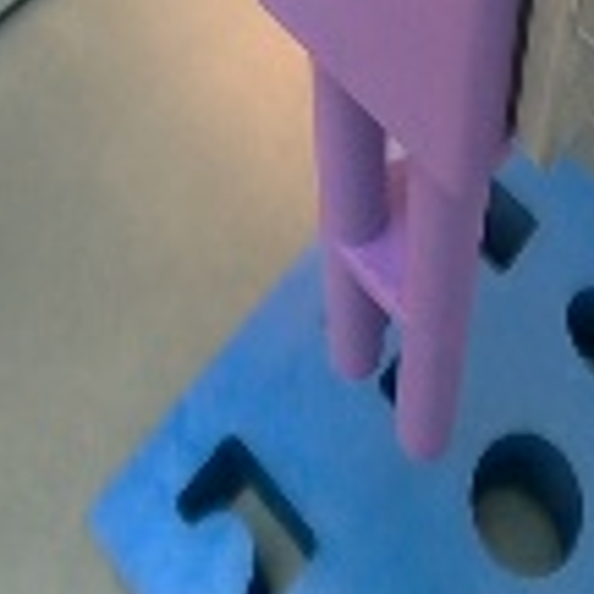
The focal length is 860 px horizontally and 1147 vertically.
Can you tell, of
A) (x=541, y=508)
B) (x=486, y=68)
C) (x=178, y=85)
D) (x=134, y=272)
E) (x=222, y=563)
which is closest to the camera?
(x=486, y=68)

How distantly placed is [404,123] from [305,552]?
0.795ft

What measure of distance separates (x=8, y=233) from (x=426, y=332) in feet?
1.027

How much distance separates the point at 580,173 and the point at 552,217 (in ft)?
0.073

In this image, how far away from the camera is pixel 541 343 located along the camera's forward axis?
0.350m

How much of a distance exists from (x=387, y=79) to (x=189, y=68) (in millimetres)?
351

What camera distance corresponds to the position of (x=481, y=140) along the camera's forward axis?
129mm

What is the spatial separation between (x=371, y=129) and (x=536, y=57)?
0.053m

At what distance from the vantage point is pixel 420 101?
0.432ft

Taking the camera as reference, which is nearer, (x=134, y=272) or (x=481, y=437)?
(x=481, y=437)

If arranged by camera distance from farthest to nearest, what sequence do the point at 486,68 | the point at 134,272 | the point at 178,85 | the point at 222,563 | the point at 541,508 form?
the point at 178,85, the point at 134,272, the point at 541,508, the point at 222,563, the point at 486,68

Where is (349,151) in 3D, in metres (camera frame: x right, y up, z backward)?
(0.011, 0.022, -0.171)

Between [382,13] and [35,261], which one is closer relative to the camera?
[382,13]

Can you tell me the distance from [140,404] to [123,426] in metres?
0.010

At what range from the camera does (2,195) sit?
1.482 feet

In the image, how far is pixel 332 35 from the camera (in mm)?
142

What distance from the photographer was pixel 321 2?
0.139 m

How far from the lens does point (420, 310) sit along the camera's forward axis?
0.586 ft

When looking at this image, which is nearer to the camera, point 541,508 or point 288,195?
point 541,508

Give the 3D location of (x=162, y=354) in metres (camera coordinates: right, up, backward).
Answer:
(-0.062, -0.019, -0.415)

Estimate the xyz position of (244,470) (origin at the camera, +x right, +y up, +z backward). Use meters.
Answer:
(-0.021, -0.053, -0.367)

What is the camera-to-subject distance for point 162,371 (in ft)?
1.352

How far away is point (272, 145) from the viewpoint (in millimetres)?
451
